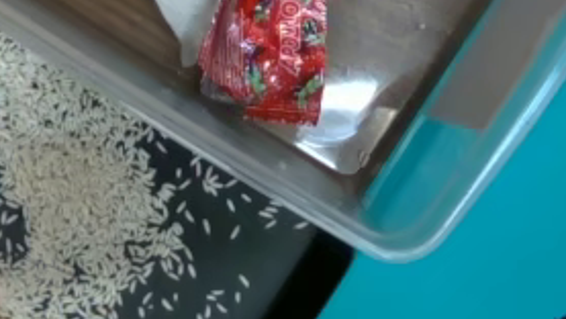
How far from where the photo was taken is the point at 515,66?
243 millimetres

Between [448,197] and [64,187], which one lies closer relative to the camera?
[448,197]

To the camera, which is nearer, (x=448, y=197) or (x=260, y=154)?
(x=448, y=197)

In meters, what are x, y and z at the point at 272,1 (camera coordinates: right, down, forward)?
(-0.004, -0.062, 0.258)

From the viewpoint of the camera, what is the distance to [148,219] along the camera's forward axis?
31.9cm

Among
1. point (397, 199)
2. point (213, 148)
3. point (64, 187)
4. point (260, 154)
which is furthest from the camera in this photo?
point (64, 187)

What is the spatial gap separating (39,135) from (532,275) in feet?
0.82

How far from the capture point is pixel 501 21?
0.945 ft

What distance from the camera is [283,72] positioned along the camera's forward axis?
272 mm

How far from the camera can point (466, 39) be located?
0.32 meters

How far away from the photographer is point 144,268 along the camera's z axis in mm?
322

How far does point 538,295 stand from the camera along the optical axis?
34.1 centimetres

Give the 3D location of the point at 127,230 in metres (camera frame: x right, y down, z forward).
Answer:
(-0.075, 0.034, 0.319)

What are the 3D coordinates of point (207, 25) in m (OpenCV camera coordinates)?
(-0.033, -0.058, 0.280)

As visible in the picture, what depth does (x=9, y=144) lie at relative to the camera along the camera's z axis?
0.31 metres

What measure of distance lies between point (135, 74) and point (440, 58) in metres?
0.15

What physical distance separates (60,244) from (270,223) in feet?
0.34

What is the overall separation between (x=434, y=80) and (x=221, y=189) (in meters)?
0.11

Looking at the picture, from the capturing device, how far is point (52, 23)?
0.23 m

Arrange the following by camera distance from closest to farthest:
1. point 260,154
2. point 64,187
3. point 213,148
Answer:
point 213,148 → point 260,154 → point 64,187

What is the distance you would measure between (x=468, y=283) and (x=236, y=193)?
12.2cm

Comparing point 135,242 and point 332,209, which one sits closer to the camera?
point 332,209

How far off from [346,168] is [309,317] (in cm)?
7.3
